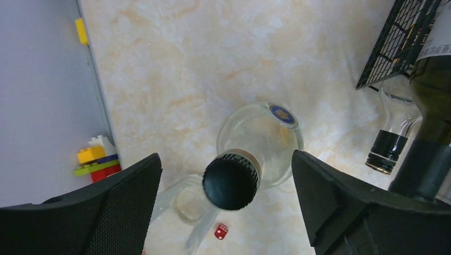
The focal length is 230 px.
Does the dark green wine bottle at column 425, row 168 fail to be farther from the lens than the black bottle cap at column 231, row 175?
no

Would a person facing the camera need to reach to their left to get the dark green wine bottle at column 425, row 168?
yes

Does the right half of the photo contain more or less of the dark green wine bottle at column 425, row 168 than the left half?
more

